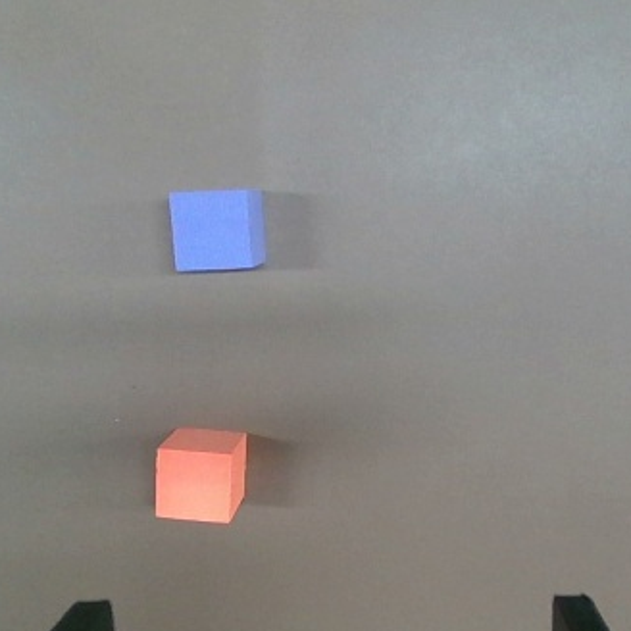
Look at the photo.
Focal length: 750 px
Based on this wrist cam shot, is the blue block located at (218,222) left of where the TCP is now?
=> Yes.
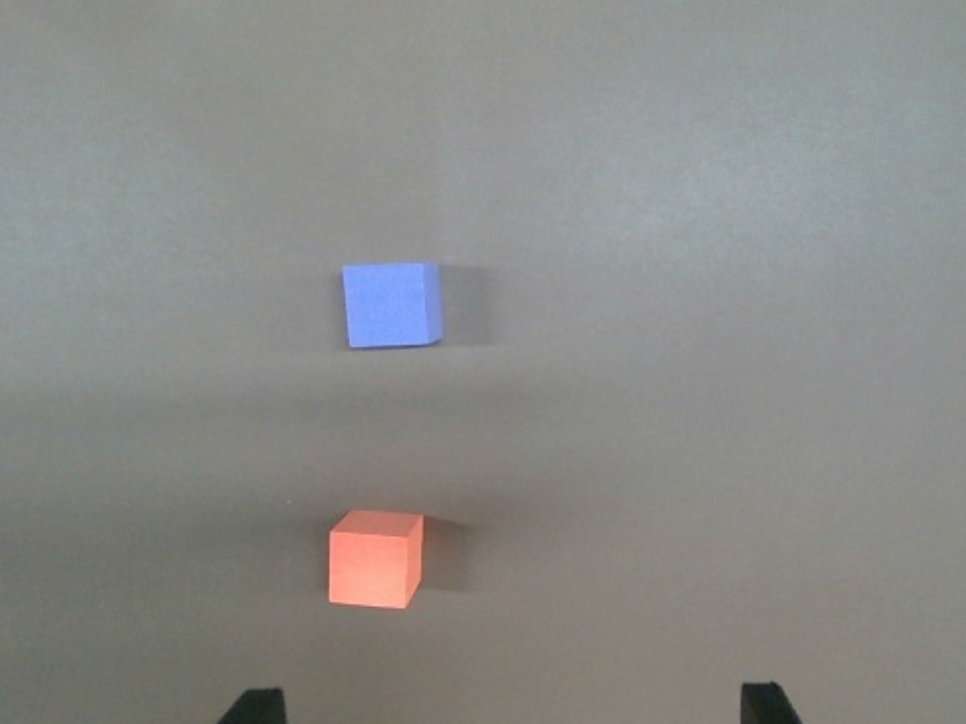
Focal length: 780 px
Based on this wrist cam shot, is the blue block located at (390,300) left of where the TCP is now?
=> Yes.
